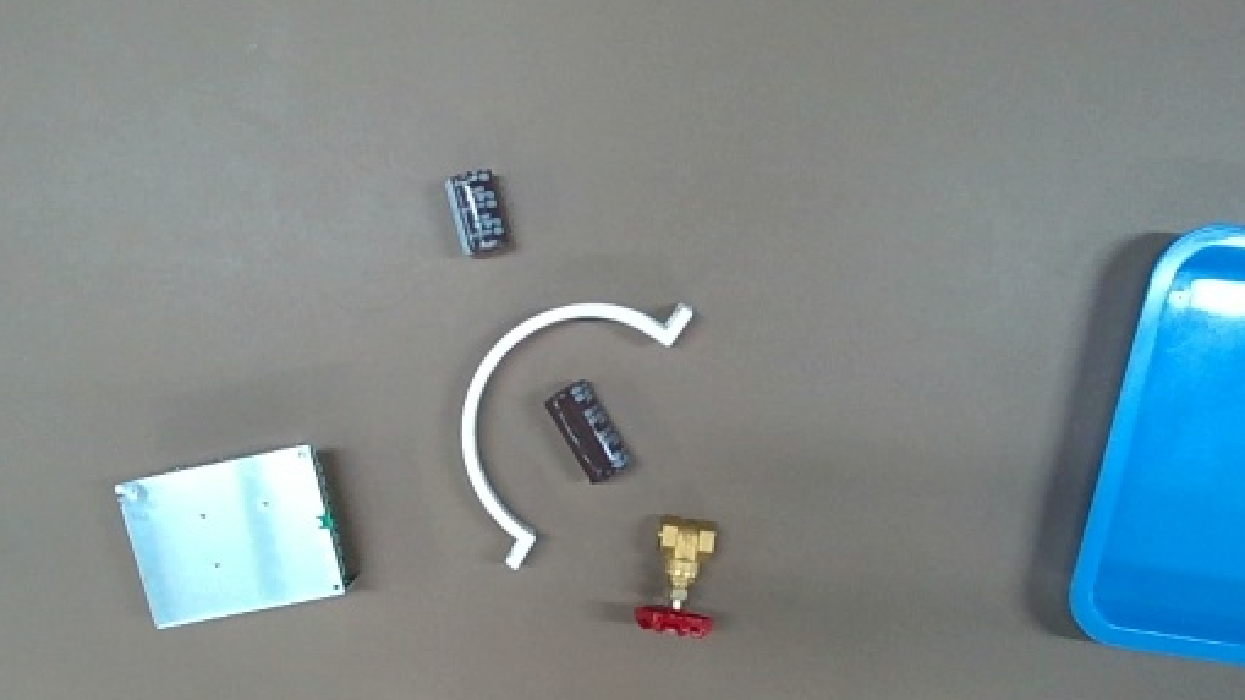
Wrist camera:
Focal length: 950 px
The grey metal plate near (231, 537) width? Measure in millimetres. Tell me briefly.
Looks like 130 mm.
Compute the depth of the white curved clip near (666, 334) in camera coordinates. Measure in millimetres. Tell me briefly.
Somewhere near 588 mm.
Compute the depth of the grey metal plate near (231, 537) in camera coordinates. Measure in millimetres. Tell me briefly.
Approximately 605 mm.
